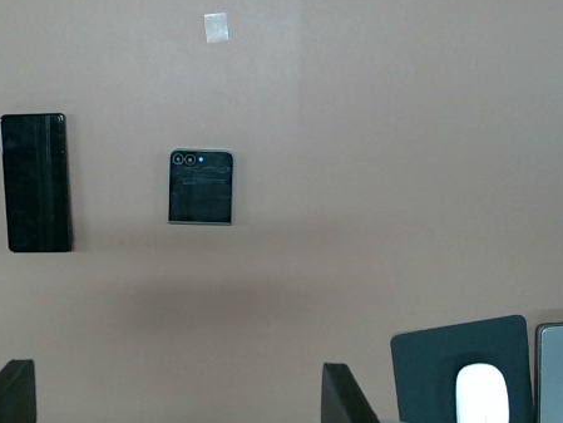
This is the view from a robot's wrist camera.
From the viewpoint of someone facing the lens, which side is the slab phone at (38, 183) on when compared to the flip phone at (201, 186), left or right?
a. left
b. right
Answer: b. right
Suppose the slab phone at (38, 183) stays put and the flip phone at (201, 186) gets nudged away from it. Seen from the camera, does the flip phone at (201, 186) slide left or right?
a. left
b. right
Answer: b. right
